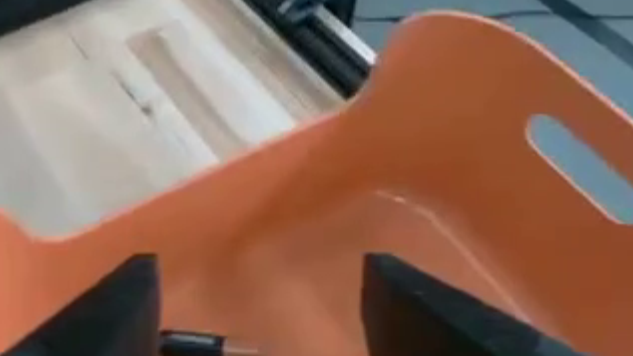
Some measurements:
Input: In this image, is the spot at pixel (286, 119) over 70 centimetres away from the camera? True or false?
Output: False.
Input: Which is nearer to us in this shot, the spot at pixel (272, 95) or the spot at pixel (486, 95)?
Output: spot at pixel (486, 95)
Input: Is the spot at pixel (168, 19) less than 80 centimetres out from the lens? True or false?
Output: True.
